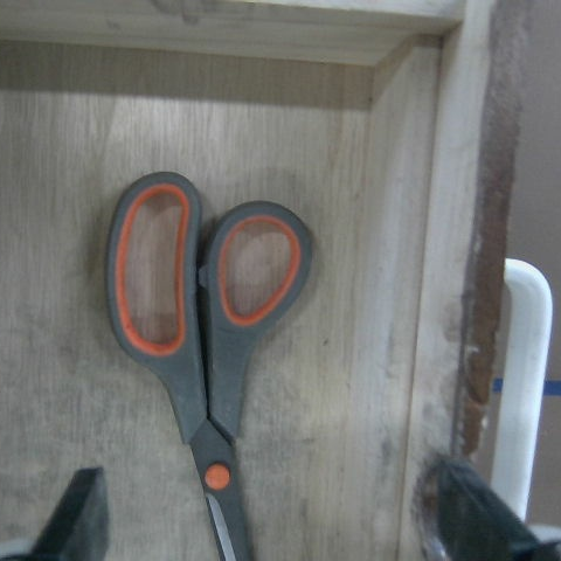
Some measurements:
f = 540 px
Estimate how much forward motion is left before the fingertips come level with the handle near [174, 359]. For the fingertips to be even with the handle near [174, 359], the arm must advance 0.047 m.
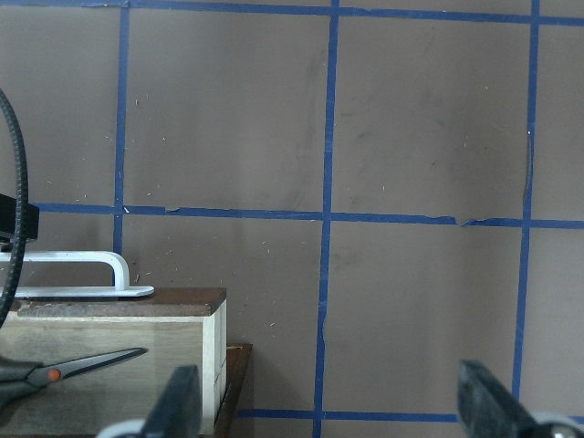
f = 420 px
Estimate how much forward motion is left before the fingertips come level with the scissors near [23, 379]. For the fingertips to be even with the scissors near [23, 379], the arm must advance 0.153 m.
